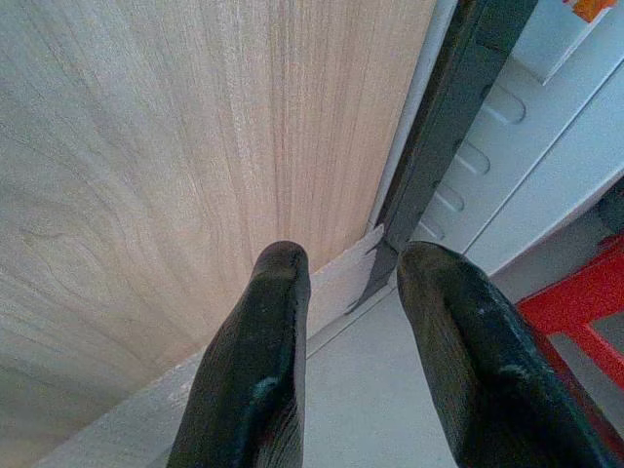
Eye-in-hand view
camera range to the surface at (438, 214) ... 0.52 m
the surface at (50, 68) depth value ... 0.13 m
camera range gap the surface at (86, 364) over the surface at (252, 31) ... 0.11 m
the surface at (147, 253) distance from lens ... 0.23 m
